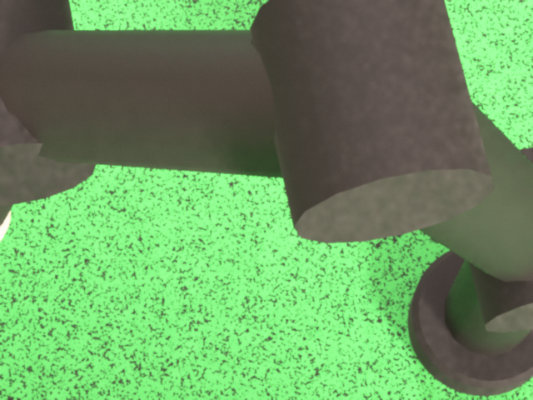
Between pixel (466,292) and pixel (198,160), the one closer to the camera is pixel (198,160).
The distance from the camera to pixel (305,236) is 50.8 cm.
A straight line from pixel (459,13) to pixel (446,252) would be 19.0 cm long.
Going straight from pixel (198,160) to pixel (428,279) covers 39.0 cm.
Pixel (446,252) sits 90.8 cm from the camera.
